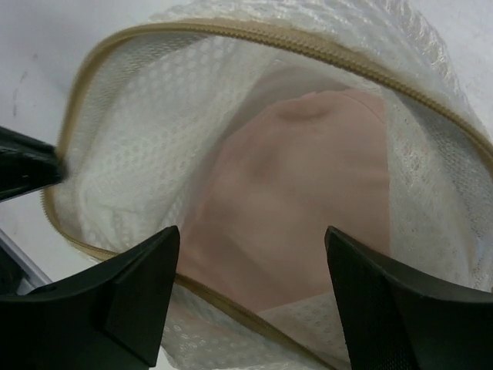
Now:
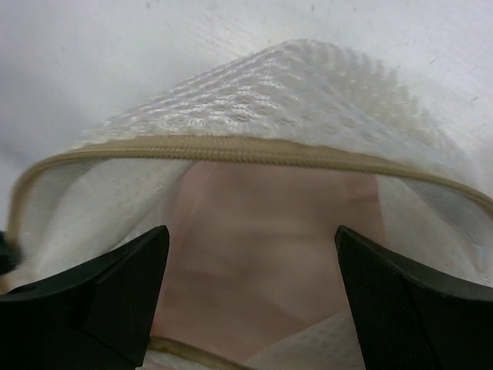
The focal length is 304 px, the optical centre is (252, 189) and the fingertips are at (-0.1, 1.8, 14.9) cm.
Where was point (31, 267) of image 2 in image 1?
[74, 184]
